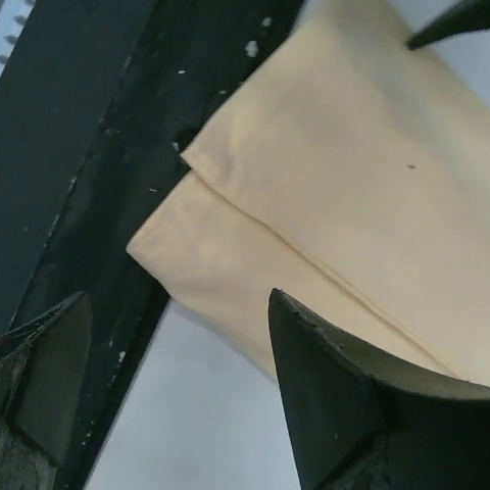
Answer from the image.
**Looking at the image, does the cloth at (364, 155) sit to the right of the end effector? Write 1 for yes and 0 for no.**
1

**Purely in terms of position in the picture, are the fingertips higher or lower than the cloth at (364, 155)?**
lower

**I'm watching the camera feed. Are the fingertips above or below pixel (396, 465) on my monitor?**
above

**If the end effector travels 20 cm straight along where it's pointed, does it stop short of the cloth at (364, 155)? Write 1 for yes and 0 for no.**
0

